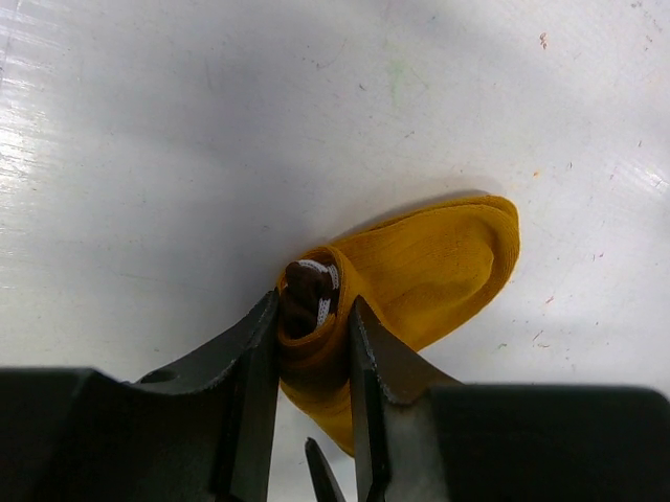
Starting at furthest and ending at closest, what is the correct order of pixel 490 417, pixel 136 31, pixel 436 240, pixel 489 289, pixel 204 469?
pixel 489 289
pixel 436 240
pixel 136 31
pixel 204 469
pixel 490 417

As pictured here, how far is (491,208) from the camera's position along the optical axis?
0.163 metres

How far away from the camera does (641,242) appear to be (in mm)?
254

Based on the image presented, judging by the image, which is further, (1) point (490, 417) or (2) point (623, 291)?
(2) point (623, 291)

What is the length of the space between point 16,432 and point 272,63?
0.108 meters

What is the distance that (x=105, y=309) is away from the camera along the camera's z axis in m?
0.128

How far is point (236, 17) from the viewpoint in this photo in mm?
106

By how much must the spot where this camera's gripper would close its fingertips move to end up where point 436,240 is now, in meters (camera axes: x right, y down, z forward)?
(0.046, -0.023, 0.011)

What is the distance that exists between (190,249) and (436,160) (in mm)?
95

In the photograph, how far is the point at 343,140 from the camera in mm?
136

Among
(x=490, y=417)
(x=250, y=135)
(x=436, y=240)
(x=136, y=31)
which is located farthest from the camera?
(x=436, y=240)

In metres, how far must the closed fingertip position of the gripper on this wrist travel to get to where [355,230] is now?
0.031

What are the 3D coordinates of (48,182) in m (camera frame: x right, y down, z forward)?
(-0.074, -0.019, 0.106)

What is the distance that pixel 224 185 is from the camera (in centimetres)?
12.6

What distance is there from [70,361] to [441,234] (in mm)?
138

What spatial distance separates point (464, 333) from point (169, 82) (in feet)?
0.596

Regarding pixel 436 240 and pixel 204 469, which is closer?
pixel 204 469

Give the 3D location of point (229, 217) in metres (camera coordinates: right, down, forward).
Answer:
(-0.033, -0.012, 0.132)

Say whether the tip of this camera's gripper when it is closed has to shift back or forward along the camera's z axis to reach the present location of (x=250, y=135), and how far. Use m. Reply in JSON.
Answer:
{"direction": "back", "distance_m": 0.027}

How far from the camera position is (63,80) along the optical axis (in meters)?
0.097

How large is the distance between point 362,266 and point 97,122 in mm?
95

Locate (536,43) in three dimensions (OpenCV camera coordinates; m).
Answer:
(0.075, -0.078, 0.150)

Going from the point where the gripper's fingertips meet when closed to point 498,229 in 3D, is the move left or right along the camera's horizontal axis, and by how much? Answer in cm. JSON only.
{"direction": "right", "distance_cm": 7.4}

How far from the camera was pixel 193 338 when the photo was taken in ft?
0.484

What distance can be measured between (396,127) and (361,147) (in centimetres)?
1.4

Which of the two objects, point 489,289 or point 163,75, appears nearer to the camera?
point 163,75

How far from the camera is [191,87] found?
0.109 m
